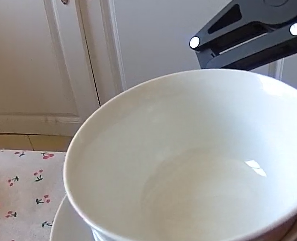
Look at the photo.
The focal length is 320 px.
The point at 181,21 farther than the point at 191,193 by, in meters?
0.613
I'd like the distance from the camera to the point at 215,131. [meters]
0.158
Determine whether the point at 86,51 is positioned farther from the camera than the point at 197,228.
Yes
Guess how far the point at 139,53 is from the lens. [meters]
0.840
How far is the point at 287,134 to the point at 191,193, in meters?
0.052
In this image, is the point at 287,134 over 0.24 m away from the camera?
No
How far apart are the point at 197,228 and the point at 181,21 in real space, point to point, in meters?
0.695
